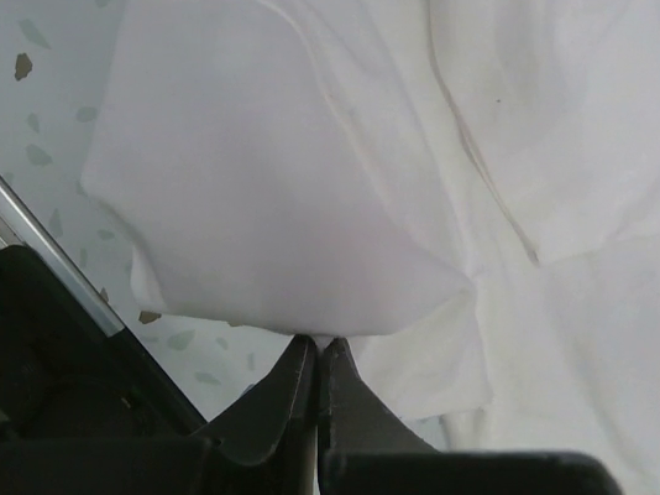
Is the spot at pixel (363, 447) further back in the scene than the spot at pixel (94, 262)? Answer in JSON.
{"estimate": false}

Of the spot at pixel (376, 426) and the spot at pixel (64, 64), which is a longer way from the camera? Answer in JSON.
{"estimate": "spot at pixel (64, 64)"}

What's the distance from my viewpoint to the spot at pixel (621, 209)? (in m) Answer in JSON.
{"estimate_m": 0.253}

